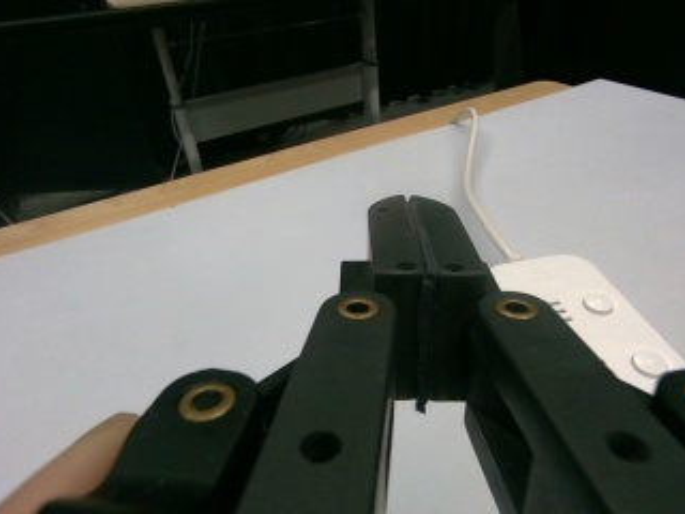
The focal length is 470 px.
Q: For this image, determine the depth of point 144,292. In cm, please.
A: 33.8 centimetres
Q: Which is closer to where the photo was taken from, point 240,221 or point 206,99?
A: point 240,221
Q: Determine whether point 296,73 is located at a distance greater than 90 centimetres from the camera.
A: yes
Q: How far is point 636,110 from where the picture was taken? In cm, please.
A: 54.5 centimetres
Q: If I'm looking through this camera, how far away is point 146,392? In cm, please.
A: 26.2 centimetres
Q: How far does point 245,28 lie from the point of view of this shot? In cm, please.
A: 199.2 centimetres
